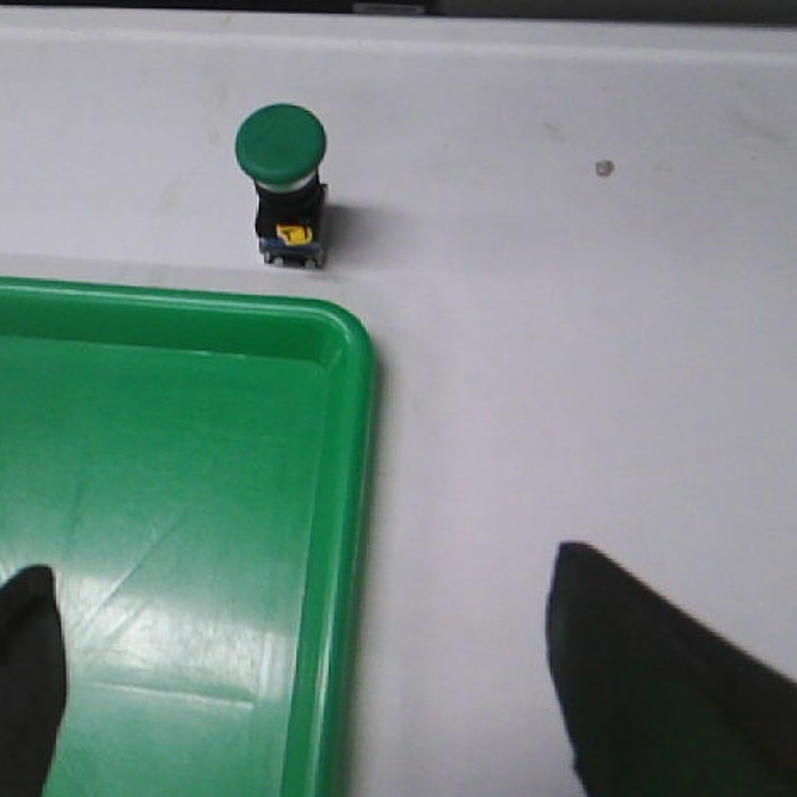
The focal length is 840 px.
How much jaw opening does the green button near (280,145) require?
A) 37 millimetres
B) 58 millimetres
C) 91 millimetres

A)

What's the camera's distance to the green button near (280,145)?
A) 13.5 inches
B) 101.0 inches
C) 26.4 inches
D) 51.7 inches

A)

